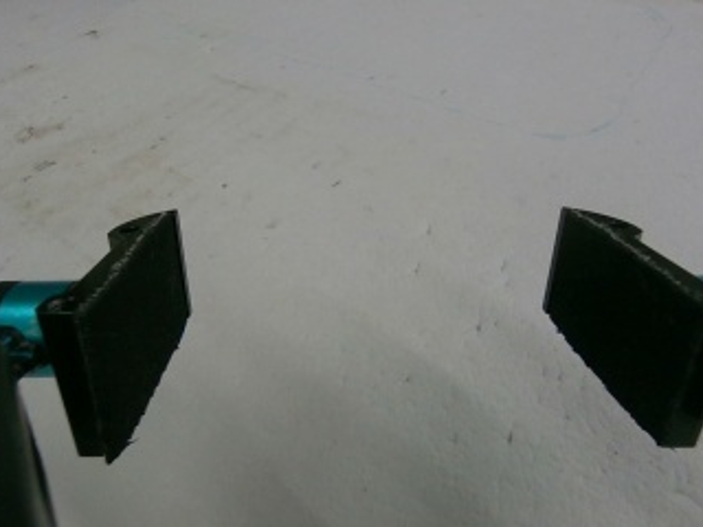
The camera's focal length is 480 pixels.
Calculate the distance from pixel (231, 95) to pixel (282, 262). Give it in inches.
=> 5 in.
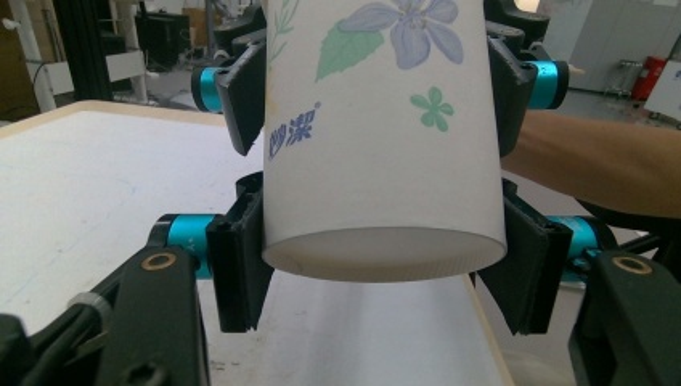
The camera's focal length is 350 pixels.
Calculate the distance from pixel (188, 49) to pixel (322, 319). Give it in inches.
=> 157 in.
